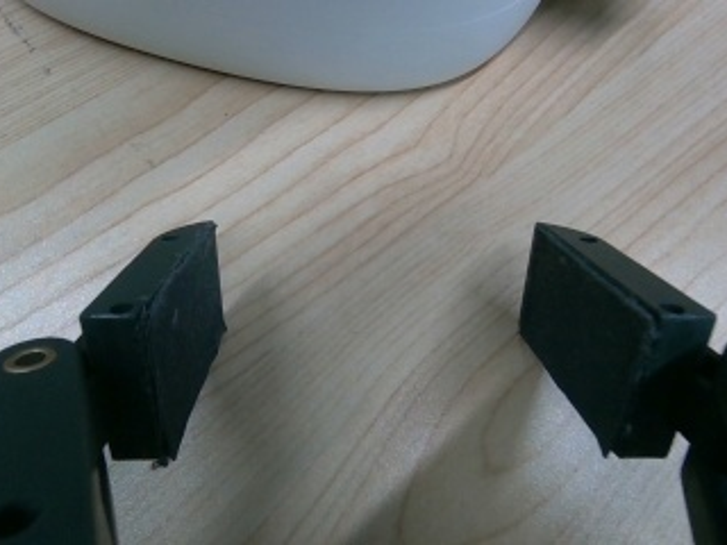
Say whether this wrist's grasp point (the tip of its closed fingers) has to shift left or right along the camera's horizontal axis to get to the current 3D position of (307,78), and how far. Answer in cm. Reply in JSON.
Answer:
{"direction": "left", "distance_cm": 1.9}

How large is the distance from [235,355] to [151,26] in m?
0.091

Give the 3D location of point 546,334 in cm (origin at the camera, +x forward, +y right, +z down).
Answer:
(8.7, 3.2, 1.1)

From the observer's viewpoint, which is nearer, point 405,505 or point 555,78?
point 405,505

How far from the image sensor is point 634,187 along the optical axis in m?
0.127

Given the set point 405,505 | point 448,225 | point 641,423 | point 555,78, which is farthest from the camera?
point 555,78

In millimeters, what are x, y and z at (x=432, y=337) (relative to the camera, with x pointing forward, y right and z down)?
(106, 15, 14)

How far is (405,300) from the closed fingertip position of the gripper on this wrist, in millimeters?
7

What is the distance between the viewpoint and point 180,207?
11.7cm

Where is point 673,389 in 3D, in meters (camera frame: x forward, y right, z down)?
(0.065, 0.040, 0.015)

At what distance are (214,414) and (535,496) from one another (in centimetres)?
6.3

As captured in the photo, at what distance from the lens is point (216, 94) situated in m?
0.133

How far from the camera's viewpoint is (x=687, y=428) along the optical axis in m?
0.064

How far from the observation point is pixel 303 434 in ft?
0.316

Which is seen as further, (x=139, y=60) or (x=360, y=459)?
(x=139, y=60)

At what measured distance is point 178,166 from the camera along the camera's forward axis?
0.400 feet

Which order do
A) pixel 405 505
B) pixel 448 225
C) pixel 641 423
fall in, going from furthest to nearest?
pixel 448 225
pixel 405 505
pixel 641 423

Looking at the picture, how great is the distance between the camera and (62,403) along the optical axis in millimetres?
56

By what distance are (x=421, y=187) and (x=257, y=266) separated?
0.147 feet

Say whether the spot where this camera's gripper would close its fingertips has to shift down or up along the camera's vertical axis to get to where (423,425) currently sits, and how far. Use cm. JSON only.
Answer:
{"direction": "down", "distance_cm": 2.8}

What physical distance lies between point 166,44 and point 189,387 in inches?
3.88

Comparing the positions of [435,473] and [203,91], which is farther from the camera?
[203,91]

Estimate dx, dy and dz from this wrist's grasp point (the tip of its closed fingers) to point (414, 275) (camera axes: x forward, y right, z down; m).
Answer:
(0.001, 0.007, -0.001)

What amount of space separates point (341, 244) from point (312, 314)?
0.019 metres

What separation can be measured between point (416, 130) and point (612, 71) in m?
0.062

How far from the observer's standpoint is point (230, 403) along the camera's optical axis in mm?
98

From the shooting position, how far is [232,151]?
0.410 ft
